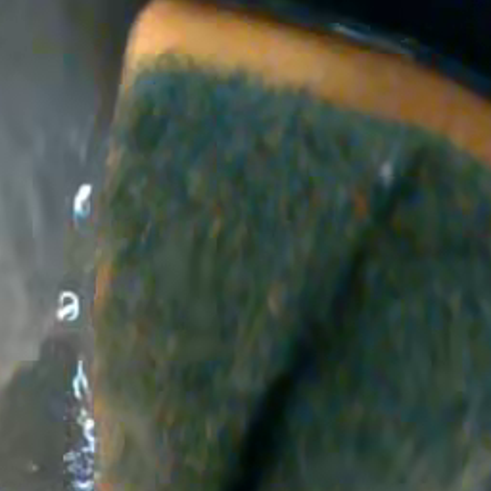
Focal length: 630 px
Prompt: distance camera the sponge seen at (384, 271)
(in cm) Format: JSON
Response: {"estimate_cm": 7}

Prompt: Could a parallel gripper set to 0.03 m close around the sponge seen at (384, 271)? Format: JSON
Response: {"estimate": false}

